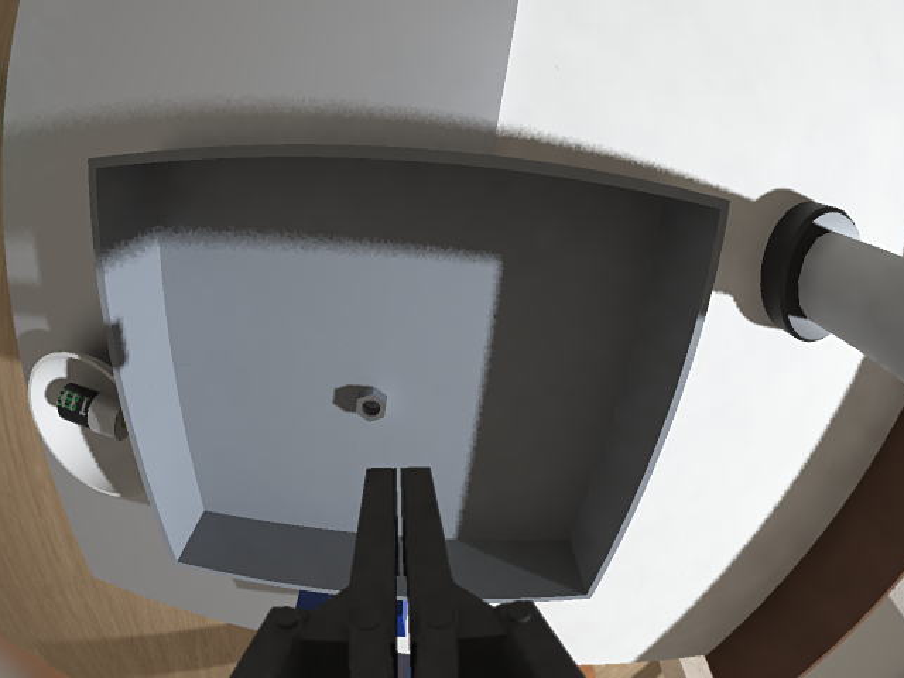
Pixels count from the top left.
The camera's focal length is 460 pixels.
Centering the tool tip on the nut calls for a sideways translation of 1.6 centimeters to the left.
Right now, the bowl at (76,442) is 28.6 centimeters from the gripper tips.
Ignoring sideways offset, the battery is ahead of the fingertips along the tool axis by 11.3 centimeters.
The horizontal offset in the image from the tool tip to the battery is 19.3 centimeters to the left.
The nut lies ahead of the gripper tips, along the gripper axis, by 12.4 centimeters.
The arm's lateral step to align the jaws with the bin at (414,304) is 1.0 centimeters to the right.
